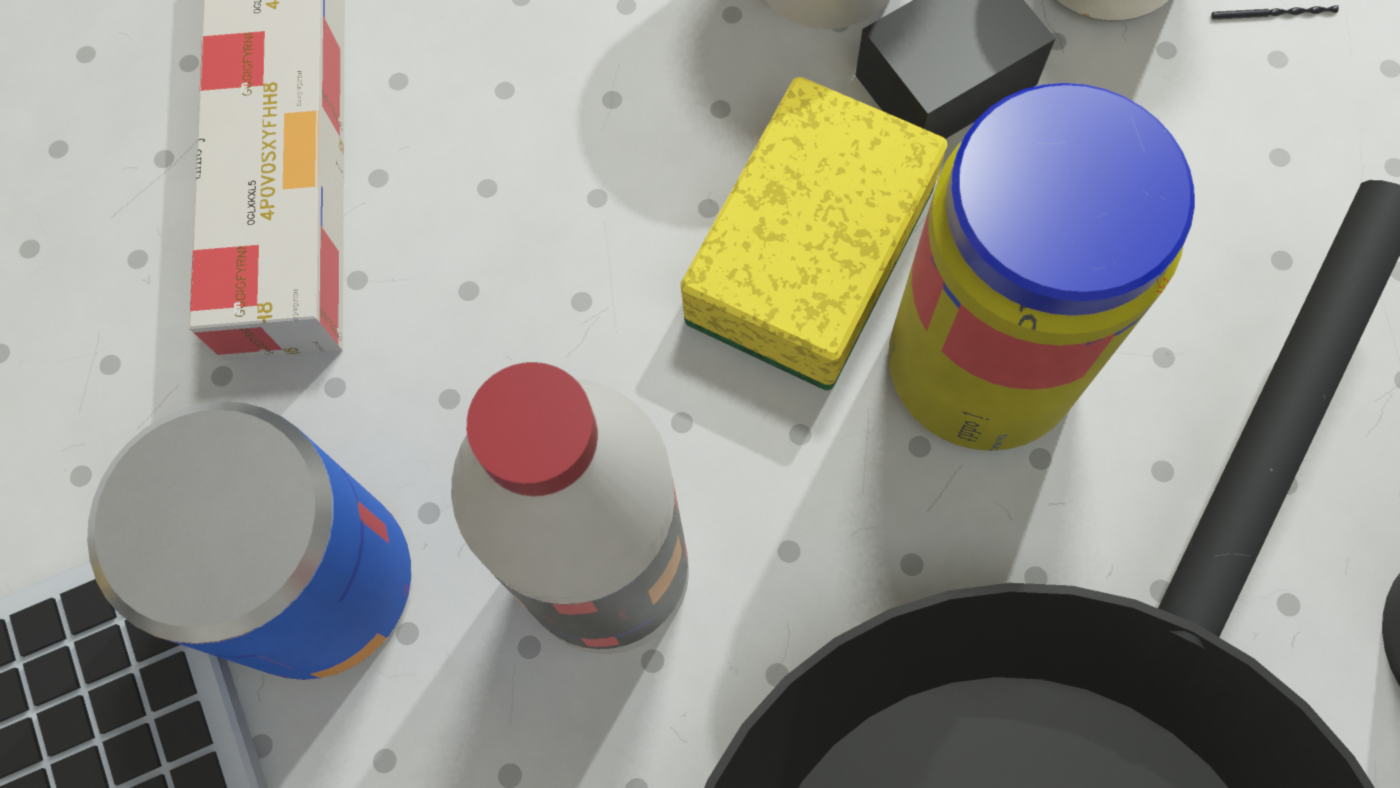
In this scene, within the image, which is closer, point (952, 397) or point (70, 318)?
point (952, 397)

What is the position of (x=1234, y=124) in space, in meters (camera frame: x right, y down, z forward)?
(0.219, -0.111, 0.551)

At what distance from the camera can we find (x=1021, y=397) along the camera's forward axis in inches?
17.44

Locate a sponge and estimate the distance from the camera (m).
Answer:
[811,232], 0.499 m

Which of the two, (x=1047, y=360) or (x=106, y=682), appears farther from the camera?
(x=106, y=682)

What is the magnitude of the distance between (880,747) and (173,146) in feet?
1.231

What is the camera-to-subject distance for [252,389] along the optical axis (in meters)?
0.528

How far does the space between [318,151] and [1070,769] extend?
36.1 centimetres

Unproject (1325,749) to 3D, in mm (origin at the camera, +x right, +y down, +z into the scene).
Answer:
(202, 115, 434)

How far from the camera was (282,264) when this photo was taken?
50.4 cm

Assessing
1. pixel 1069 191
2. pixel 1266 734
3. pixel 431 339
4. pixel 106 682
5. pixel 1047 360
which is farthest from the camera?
pixel 431 339

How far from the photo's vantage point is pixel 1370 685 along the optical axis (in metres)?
0.481

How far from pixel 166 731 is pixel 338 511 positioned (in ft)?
0.424

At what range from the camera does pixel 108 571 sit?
39.5 cm

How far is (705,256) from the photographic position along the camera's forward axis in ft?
1.632

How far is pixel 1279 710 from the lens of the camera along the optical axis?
1.447ft

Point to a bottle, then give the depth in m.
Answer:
(572,506), 0.338 m

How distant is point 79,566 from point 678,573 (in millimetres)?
226

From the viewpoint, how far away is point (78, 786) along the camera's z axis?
0.466 metres
